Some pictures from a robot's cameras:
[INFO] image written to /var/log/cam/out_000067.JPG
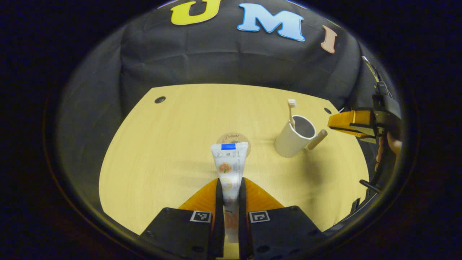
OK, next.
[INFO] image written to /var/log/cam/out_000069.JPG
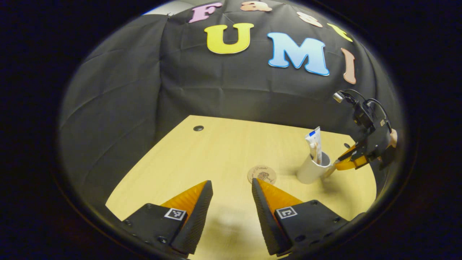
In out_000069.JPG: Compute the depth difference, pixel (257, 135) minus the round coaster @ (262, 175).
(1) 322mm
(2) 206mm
2
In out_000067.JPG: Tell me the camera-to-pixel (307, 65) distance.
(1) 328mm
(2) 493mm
2
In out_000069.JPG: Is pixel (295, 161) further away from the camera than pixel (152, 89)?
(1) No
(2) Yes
1
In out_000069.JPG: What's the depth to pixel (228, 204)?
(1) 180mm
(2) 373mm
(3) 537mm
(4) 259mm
4
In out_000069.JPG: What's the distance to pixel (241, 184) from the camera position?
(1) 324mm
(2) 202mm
1
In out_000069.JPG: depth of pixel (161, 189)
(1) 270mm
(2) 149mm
1
